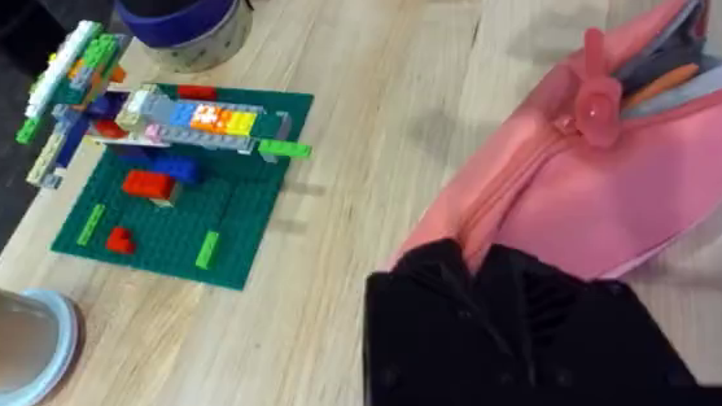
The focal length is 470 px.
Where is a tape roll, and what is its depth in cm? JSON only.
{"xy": [183, 16], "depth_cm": 36.9}
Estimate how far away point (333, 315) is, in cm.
28.3
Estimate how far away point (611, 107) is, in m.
0.194
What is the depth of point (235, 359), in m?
0.282
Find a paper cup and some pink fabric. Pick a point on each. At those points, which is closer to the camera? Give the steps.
Paper cup: at (0, 356), depth ≈ 26.2 cm
Pink fabric: at (591, 213), depth ≈ 21.6 cm
Comparison: 21.6 < 26.2
Closer: pink fabric
